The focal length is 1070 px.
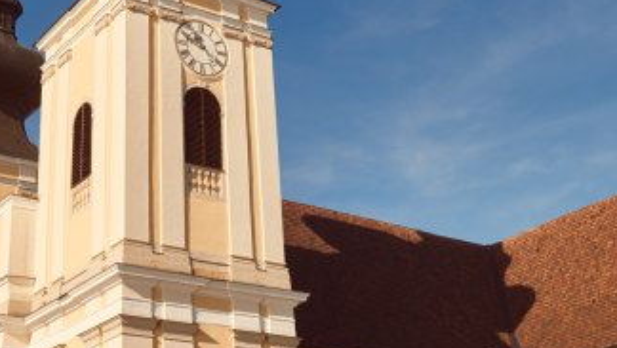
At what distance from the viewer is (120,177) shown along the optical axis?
752 inches

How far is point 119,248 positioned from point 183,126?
3.01 meters

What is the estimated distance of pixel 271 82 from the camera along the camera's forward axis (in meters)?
22.2

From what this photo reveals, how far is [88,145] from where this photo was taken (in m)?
21.2

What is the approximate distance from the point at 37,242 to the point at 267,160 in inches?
200

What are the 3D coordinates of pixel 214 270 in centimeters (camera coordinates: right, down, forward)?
(-173, 177, 1958)

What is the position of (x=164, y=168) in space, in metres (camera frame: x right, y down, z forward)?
(-2.65, -0.10, 19.61)

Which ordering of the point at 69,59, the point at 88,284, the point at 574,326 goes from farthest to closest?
the point at 574,326 > the point at 69,59 > the point at 88,284

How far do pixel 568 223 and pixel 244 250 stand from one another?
502 inches

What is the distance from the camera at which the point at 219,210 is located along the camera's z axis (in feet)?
66.4

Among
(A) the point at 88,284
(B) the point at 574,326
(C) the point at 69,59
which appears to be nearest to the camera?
(A) the point at 88,284

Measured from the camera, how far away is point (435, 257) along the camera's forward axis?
2936 centimetres

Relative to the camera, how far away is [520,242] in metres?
31.0

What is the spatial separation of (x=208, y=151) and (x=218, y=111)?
0.96 meters

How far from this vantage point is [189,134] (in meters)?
20.5

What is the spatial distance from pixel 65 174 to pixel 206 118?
3126 millimetres

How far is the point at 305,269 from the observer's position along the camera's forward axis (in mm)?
25241

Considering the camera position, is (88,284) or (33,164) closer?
(88,284)

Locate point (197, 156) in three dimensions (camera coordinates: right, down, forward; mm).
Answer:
(-2136, -328, 20433)

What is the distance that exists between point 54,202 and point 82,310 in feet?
10.3

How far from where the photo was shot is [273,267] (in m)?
20.4

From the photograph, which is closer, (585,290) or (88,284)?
(88,284)

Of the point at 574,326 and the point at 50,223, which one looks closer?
the point at 50,223
